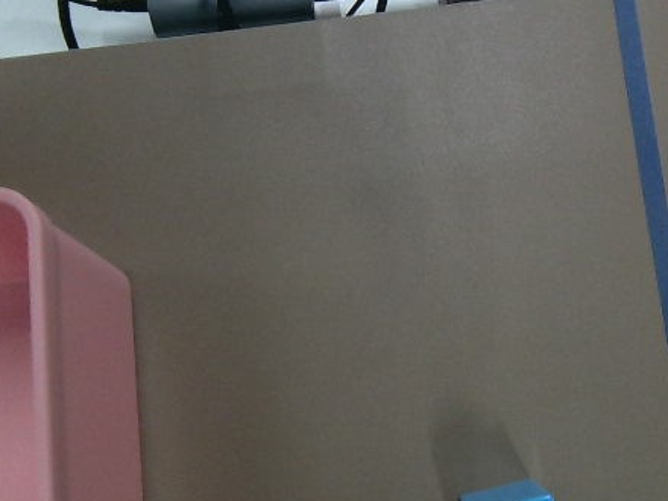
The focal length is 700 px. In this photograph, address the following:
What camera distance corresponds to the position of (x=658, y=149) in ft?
1.002

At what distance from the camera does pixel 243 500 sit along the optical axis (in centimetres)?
29.3

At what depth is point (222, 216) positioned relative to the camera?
0.314 metres

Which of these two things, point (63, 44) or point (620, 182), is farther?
point (63, 44)

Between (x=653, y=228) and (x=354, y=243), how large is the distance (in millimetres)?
131

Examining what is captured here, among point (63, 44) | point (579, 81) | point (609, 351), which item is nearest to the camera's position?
point (609, 351)

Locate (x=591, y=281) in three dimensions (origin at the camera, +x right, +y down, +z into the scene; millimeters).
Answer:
(112, 13, 298)

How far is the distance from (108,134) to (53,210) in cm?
4.1

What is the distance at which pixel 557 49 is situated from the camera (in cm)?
31.6

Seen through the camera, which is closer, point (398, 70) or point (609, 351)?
point (609, 351)

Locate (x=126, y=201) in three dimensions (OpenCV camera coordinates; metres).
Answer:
(-0.091, -0.022, 0.318)

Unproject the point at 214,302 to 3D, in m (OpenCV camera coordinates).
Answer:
(-0.051, 0.023, 0.308)

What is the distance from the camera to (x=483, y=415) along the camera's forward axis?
29.2cm

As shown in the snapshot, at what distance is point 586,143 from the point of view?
0.308 metres

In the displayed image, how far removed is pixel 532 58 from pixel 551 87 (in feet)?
0.053

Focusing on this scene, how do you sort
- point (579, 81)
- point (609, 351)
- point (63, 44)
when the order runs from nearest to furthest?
point (609, 351) < point (579, 81) < point (63, 44)

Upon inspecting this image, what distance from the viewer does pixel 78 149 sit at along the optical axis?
0.324 m

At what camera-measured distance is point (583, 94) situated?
312 millimetres

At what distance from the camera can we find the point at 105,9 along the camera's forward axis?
1.395 ft

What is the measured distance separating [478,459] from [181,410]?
127mm

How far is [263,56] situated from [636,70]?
170 millimetres

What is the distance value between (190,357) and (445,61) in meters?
0.174
